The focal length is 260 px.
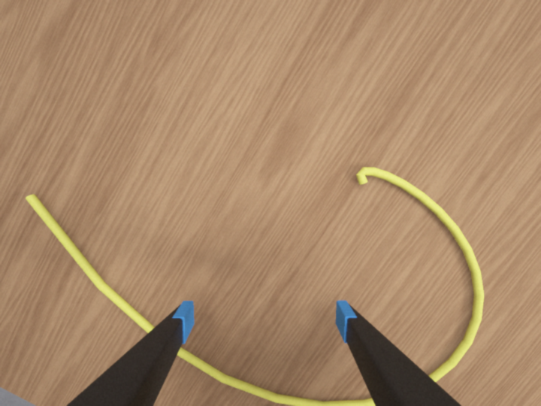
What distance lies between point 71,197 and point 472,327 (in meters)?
0.323

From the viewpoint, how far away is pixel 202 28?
174 mm

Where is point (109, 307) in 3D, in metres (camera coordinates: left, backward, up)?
(0.128, -0.204, -0.083)

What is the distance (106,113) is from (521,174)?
30.4 cm

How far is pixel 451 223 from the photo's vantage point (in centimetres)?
18.6

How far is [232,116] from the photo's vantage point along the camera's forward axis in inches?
7.17

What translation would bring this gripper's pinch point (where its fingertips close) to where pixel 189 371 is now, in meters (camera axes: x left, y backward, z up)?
(0.063, -0.050, -0.070)

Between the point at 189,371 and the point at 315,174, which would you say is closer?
the point at 315,174

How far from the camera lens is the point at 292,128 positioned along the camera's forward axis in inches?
7.21

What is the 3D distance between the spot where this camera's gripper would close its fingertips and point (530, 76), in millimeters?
242

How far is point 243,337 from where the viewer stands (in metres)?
0.207

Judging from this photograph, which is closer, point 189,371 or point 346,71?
point 346,71

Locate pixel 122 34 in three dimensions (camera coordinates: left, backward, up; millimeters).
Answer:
(101, -175, 115)

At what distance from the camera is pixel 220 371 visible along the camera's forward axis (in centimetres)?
20.9

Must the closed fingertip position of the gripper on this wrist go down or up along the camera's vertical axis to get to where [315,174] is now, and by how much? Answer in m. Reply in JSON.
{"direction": "up", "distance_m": 0.090}

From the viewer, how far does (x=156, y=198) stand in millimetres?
191

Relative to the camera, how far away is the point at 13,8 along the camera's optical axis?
0.567 ft

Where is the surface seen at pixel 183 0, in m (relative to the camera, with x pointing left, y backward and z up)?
(0.058, -0.172, 0.136)

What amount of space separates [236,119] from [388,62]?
112 millimetres

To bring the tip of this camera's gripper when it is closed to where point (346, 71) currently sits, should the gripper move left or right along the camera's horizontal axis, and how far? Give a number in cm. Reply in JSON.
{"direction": "right", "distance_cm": 5.6}

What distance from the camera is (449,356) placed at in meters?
0.208

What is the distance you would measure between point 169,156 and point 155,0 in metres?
0.103

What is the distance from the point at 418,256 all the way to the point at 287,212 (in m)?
0.107

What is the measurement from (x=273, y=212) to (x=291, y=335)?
10.2 cm
